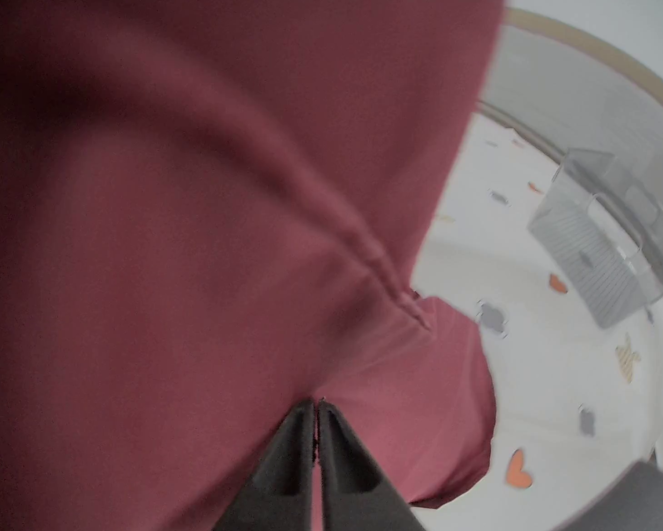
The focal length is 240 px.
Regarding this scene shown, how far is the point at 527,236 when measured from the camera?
1.056ft

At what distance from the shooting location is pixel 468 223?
0.331 m

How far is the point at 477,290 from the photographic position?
26.2 centimetres

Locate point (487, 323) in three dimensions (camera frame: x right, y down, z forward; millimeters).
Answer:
(177, 63, 236)

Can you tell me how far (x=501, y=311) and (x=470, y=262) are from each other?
2.96 inches

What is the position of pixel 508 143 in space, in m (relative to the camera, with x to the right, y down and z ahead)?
(0.502, -0.347, 0.542)

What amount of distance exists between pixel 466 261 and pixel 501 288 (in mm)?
57

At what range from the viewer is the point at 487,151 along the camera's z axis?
0.493m

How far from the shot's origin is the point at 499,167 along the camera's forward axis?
44.9 centimetres

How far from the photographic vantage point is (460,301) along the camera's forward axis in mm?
253

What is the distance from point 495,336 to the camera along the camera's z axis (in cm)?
22.7

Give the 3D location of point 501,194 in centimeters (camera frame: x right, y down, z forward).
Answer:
(32.0, -13.7, 38.5)

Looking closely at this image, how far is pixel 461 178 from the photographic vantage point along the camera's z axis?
0.406 metres

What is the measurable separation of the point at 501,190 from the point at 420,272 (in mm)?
293

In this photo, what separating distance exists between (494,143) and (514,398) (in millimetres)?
627

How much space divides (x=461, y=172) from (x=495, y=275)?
0.805 ft

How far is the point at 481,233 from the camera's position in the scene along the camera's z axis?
12.62 inches
